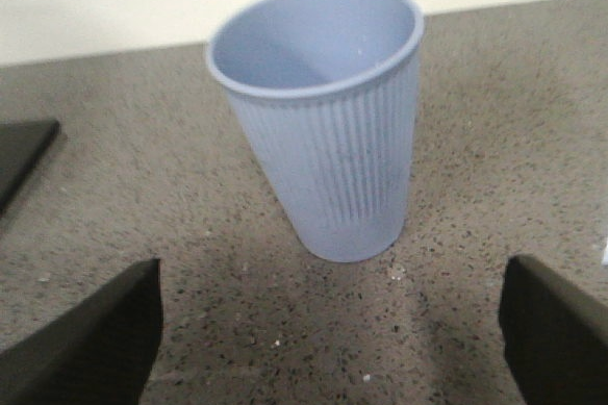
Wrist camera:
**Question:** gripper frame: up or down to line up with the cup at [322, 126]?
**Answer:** Shift up.

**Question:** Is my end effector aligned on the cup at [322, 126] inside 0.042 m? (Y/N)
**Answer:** Y

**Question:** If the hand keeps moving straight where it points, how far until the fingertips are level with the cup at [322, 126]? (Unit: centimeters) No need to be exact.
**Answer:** 7 cm along the approach axis.

